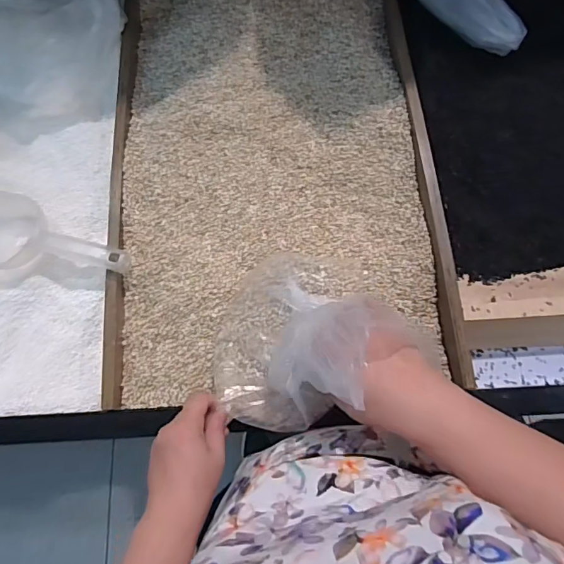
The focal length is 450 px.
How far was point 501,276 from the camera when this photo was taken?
61.8 cm

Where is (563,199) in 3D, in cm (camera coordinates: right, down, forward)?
(38.2, -11.7, 61.8)

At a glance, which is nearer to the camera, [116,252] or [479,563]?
[479,563]

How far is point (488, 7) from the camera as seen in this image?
0.60m

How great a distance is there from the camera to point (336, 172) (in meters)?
0.63

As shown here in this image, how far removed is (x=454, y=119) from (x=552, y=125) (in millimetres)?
138

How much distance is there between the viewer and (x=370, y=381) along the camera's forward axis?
402 millimetres

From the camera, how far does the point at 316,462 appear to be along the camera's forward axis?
413 millimetres

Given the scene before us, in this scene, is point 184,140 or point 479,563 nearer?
point 479,563

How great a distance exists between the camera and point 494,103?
2.075 ft

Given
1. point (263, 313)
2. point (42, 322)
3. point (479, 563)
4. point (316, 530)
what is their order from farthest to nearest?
point (42, 322), point (263, 313), point (316, 530), point (479, 563)

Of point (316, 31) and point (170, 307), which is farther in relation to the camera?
point (316, 31)

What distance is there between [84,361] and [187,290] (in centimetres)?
15.9

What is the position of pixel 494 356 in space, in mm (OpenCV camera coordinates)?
(308, 101, 691)

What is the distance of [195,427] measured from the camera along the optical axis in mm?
457

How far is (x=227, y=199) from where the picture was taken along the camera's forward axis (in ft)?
1.89

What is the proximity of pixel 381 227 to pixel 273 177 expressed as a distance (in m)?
0.16

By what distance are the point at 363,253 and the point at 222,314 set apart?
19.5 cm

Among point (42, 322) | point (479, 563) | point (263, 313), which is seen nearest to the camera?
point (479, 563)

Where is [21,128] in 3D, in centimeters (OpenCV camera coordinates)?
(-38.9, -23.1, 63.1)

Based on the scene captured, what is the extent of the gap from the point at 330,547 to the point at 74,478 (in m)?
1.40

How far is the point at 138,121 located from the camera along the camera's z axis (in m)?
0.61

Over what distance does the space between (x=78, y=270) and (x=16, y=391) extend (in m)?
0.16
